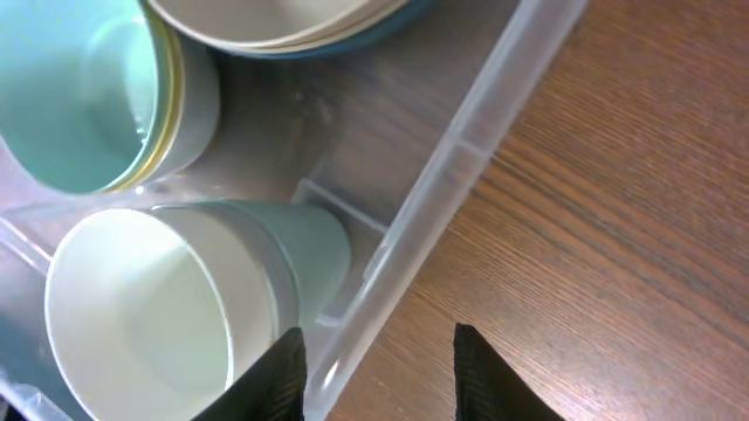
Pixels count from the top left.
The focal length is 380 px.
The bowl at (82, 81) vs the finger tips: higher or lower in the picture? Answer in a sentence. In the picture, the bowl at (82, 81) appears higher than the finger tips.
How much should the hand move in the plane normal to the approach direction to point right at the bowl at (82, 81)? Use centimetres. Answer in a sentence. It's 18.3 centimeters to the left and 4.6 centimeters up.
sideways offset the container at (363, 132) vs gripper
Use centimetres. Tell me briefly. Close to 0.6 centimeters to the left.
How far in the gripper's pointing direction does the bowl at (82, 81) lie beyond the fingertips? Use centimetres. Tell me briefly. Approximately 17.6 centimeters.
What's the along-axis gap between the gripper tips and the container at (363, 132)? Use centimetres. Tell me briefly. Estimated 15.1 centimeters.
